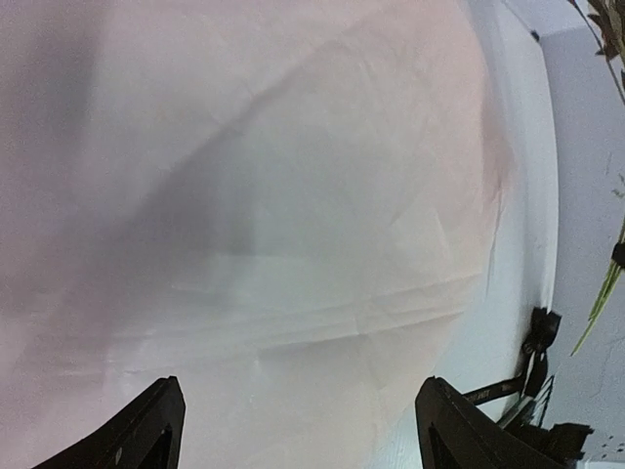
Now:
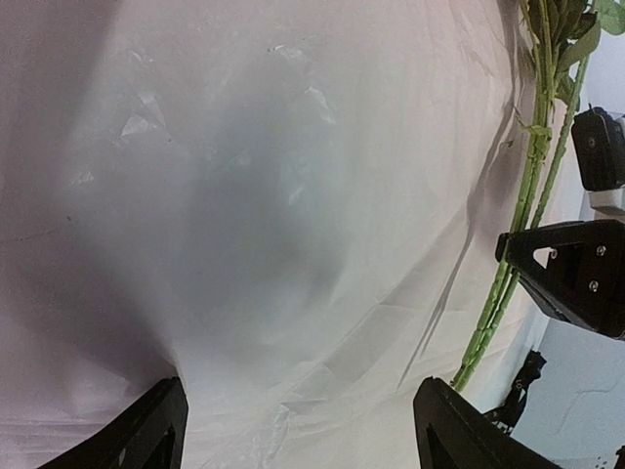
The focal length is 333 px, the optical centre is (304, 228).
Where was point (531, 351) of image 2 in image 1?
[535, 307]
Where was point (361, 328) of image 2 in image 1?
[114, 268]
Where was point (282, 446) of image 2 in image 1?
[80, 389]
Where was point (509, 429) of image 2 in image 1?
[534, 401]
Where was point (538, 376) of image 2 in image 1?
[554, 335]
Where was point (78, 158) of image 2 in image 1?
out of view
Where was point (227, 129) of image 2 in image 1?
out of view
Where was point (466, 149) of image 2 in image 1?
[217, 82]
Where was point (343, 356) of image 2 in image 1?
[103, 296]
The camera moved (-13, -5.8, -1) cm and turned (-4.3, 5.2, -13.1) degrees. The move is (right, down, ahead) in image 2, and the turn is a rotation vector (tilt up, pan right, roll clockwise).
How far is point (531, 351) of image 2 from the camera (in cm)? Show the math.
In image 1: (535, 307)
Lens distortion: too large to triangulate
Depth ≈ 50.2 cm
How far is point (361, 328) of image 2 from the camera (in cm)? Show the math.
In image 1: (114, 268)
Lens distortion: too large to triangulate
Depth ≈ 14.3 cm
